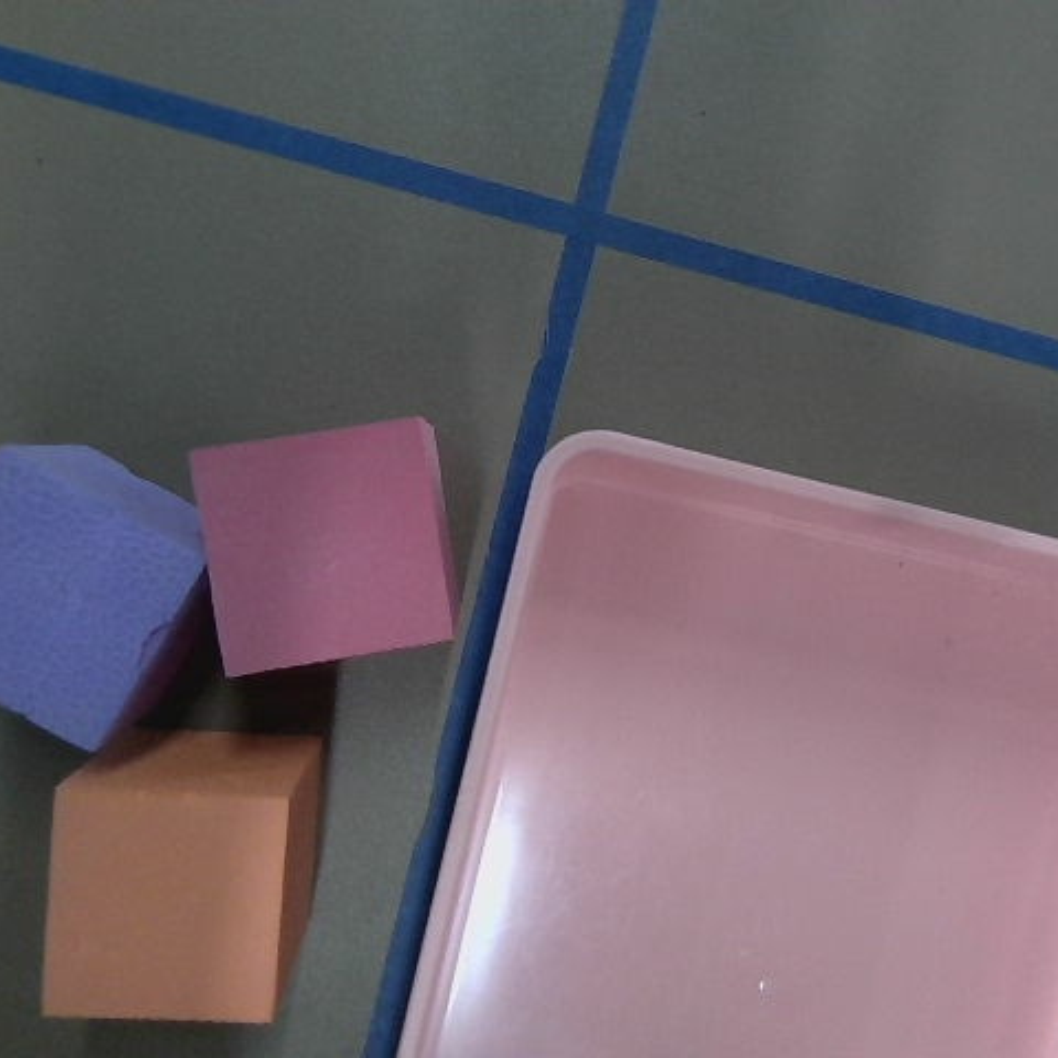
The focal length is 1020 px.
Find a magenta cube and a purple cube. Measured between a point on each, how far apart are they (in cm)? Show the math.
Magenta cube: pixel (325, 523), depth ≈ 25.4 cm
Purple cube: pixel (56, 600), depth ≈ 25.2 cm
Gap in the image plane ≈ 6.9 cm
Depth gap = 25.4 - 25.2 = 0.2 cm
Distance = sqrt(gap in the image plane^2 + depth gap^2) = sqrt(6.9^2 + 0.2^2) = 6.9 cm
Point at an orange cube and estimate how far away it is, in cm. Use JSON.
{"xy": [188, 827], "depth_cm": 26.0}
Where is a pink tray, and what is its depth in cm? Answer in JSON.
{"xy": [843, 772], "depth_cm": 33.7}
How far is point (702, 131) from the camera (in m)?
0.319
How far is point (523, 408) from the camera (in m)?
0.319
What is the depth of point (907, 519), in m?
0.238
